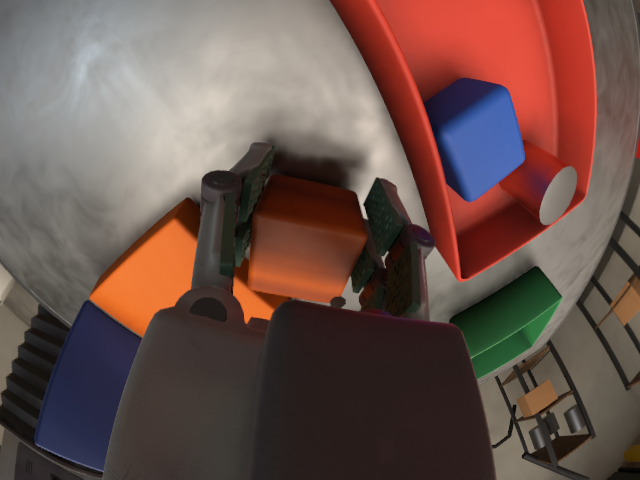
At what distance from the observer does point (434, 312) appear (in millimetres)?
288

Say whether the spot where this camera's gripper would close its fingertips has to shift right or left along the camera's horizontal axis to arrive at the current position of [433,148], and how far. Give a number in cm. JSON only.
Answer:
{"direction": "right", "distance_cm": 5.6}

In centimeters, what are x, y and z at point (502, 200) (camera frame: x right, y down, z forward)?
(16.8, -3.6, 18.4)

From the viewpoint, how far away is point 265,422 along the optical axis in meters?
0.019

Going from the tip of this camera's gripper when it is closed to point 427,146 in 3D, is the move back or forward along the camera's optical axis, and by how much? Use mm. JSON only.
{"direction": "back", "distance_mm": 31}

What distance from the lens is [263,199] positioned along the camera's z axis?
12.2 cm

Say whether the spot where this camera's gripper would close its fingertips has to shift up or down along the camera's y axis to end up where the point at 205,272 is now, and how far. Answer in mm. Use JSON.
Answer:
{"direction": "down", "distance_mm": 24}

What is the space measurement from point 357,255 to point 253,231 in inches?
2.13

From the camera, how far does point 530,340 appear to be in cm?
34.3

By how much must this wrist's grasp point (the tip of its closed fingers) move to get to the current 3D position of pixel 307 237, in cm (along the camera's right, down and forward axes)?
(-0.2, 1.4, -1.5)

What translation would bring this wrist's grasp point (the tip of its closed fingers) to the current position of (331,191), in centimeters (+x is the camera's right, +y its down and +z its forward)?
(1.1, -1.4, 1.2)

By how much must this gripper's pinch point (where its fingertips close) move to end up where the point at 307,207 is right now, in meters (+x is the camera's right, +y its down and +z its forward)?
(-0.003, -0.001, -0.010)

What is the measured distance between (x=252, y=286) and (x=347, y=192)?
81mm

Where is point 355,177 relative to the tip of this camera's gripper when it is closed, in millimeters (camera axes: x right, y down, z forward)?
(27, -27, 26)

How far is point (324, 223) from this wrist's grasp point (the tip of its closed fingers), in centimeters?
2.0

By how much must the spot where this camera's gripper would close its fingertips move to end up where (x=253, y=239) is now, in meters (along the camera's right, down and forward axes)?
(-0.030, 0.015, -0.014)

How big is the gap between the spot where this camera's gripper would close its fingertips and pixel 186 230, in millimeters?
78

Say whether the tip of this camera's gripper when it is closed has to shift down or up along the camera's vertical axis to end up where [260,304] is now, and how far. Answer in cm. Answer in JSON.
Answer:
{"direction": "down", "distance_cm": 6.5}

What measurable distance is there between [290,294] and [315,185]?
0.068 metres

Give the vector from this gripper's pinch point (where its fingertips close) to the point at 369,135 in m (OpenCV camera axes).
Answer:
(0.035, -0.050, 0.009)
